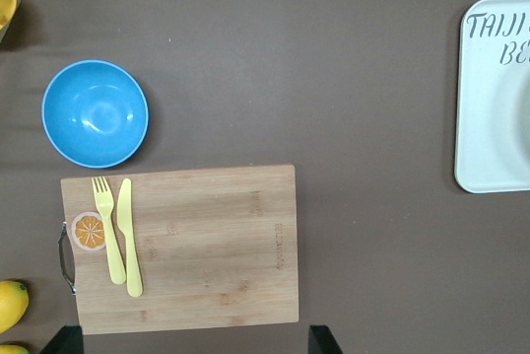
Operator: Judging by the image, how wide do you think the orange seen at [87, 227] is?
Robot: About 44 millimetres, judging by the image.
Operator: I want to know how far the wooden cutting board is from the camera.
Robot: It's 546 millimetres away.
